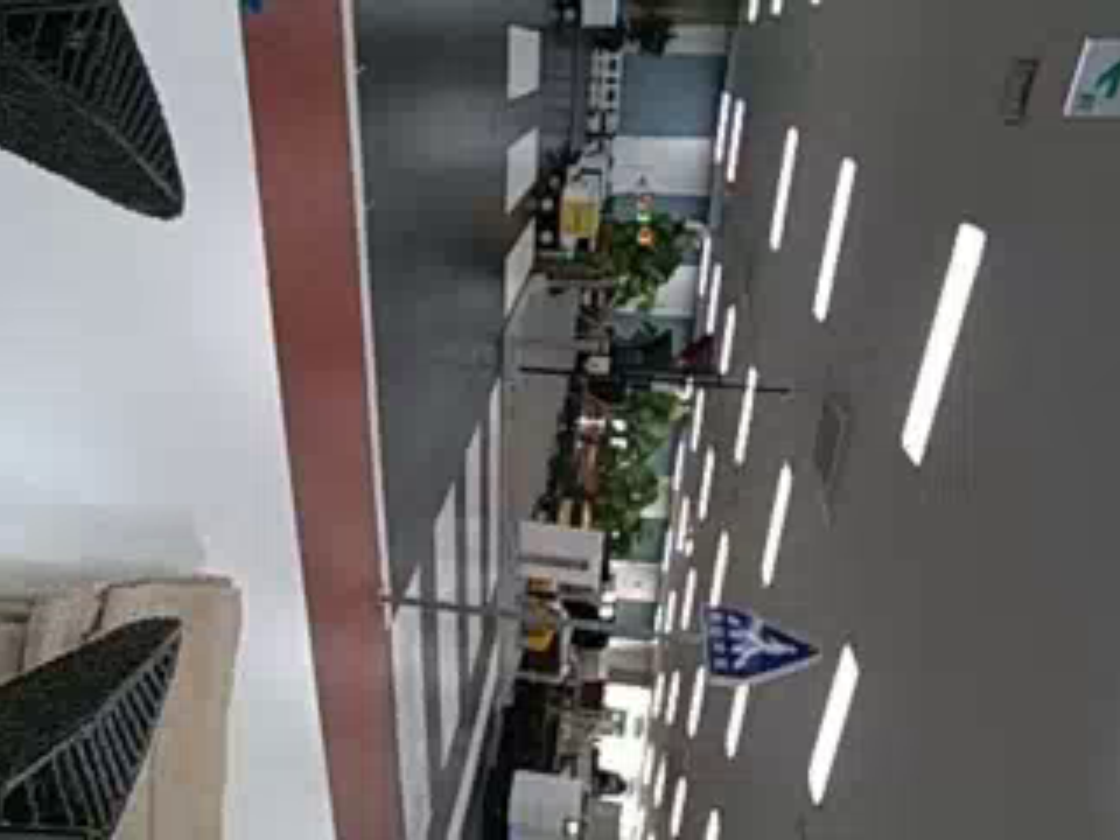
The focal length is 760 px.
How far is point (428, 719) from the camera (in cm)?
497.5
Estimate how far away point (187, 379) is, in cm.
44.1
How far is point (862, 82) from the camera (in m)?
5.62
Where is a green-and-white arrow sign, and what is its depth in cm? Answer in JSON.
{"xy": [1114, 78], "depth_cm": 237.3}
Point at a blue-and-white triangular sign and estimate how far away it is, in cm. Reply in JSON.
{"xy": [754, 645], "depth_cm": 326.7}
